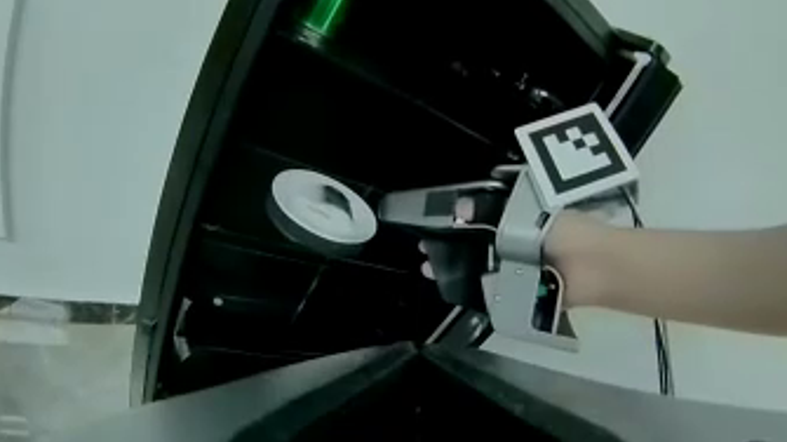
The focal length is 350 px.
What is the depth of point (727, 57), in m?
0.497
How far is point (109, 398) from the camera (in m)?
0.545
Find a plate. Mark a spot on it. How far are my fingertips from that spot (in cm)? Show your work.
Where the fingertips would meet: pixel (430, 343), depth ≈ 11.0 cm
Plate: pixel (323, 208), depth ≈ 42.7 cm
Ahead = object depth - fingertip depth = 42.7 - 11.0 = 31.7 cm
Right of the fingertips ≈ -11.0 cm
Down from the fingertips ≈ -1.9 cm
Straight-line distance = sqrt(ahead^2 + right^2 + down^2) = sqrt(31.7^2 + (-11.0)^2 + (-1.9)^2) = 33.6 cm
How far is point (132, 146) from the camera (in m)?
0.492
